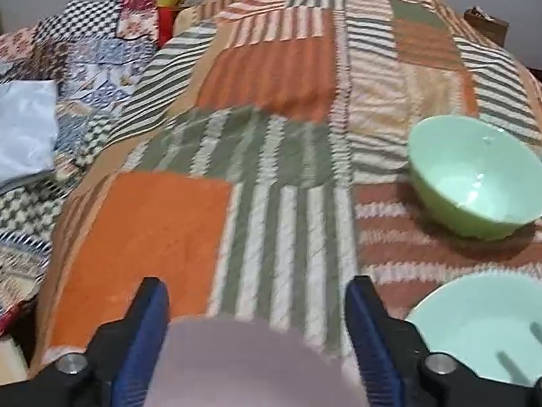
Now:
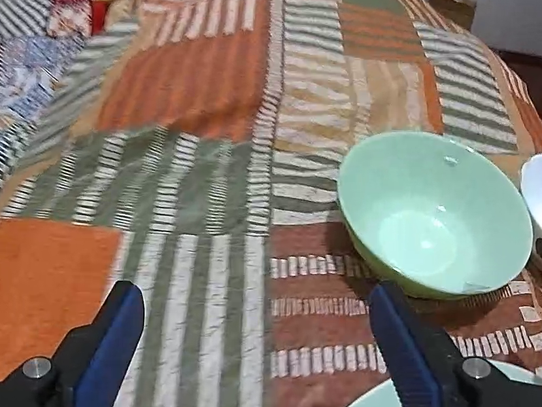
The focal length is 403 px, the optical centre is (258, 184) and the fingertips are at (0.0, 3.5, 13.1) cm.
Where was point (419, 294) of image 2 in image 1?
[469, 232]
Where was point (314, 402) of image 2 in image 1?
[399, 299]
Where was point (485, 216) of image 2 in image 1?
[517, 181]
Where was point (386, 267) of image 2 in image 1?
[447, 207]
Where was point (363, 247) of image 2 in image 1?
[430, 192]
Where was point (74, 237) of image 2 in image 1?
[192, 186]
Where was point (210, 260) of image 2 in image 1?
[308, 204]
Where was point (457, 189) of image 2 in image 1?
[495, 160]
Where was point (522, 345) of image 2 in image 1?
out of view
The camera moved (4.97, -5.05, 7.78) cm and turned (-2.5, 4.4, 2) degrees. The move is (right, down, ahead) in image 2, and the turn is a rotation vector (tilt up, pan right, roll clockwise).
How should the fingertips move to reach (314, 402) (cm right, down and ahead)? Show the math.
In image 1: (399, 299)
Lens distortion: too large to triangulate
Estimated depth ~ 19.3 cm
Right of the camera ~ 3.0 cm
Down from the camera ~ 11.7 cm
From the fingertips = (right, down, depth) - fingertips = (3.0, 11.7, 19.3) - (0.0, 3.5, 13.1) = (3.0, 8.2, 6.2) cm
Between the fingers? no
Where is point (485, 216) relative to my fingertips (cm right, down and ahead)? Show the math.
In image 1: (517, 181)
Lens distortion: too large to triangulate
Estimated depth ~ 27.2 cm
Right of the camera ~ 17.3 cm
Down from the camera ~ 2.5 cm
From the fingertips = (right, down, depth) - fingertips = (17.3, 2.5, 27.2) - (0.0, 3.5, 13.1) = (17.3, -1.0, 14.1) cm
Between the fingers? no
